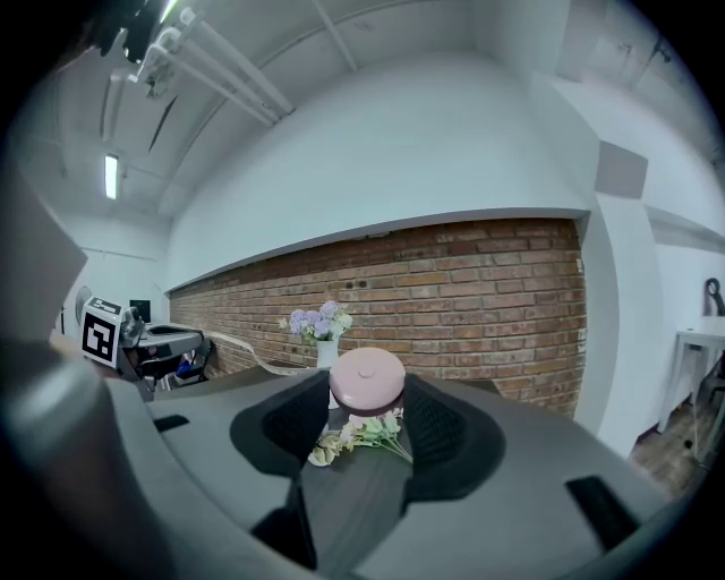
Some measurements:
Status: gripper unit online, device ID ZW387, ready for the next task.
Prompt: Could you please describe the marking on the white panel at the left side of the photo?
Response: It has a black and white square pattern that looks like a fiducial marker.

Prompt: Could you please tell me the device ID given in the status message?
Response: The device ID given in the status message is ZW387.

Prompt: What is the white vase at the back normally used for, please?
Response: A vase is normally used for holding and displaying flowers.

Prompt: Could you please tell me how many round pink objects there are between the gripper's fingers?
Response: There is one round pink object between the gripper's fingers.

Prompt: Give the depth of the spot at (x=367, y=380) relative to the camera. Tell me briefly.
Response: 3.7 in.

